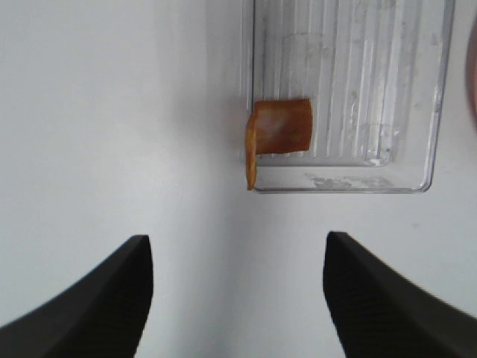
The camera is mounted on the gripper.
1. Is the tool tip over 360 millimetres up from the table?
no
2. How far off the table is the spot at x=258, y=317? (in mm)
0 millimetres
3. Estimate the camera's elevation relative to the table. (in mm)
290 millimetres
